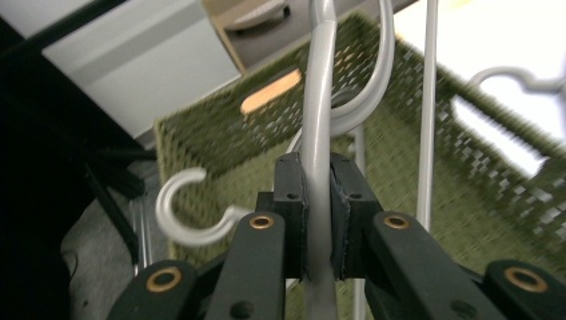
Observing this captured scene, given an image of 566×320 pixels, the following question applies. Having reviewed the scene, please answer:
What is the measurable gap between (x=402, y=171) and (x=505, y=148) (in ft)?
0.337

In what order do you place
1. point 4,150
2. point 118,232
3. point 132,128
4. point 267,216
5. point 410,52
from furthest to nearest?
point 132,128 > point 118,232 > point 4,150 > point 410,52 > point 267,216

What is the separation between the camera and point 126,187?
1.259 m

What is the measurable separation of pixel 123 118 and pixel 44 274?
69.4 cm

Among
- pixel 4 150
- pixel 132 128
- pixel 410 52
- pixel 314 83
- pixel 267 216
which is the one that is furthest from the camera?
pixel 132 128

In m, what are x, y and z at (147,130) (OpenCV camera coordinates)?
(-0.677, -0.148, 1.435)

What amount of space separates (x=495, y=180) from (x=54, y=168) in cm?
132.7

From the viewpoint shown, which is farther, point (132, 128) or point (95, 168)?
point (132, 128)

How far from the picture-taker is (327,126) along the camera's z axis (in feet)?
0.310

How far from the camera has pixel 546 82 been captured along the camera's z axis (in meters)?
0.314

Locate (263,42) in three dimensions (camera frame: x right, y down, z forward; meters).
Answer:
(-0.121, -0.710, 1.743)

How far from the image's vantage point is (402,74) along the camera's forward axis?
289 millimetres

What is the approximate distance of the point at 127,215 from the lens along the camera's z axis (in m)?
1.283

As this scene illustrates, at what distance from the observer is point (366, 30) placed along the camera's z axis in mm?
308

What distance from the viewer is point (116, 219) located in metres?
1.115

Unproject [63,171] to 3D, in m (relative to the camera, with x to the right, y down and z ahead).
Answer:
(-0.847, 0.045, 1.104)

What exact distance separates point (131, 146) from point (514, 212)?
130.7 cm

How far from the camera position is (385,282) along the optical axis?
6.9cm

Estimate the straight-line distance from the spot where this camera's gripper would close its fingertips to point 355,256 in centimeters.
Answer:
3.9

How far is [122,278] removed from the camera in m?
1.107

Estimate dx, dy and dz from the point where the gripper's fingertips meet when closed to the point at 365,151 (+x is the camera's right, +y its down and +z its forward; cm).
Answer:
(8.5, -1.7, 22.5)

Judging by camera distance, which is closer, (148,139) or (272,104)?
(272,104)

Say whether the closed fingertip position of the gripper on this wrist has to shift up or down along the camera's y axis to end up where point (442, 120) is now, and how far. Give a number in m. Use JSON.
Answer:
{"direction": "up", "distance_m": 0.043}

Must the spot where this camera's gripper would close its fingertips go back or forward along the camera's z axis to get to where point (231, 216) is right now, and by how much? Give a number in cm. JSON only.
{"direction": "forward", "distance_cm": 12.4}

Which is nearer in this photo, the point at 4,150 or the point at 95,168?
the point at 4,150

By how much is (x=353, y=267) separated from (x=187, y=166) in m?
0.281

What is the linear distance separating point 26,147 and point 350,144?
1.134 m
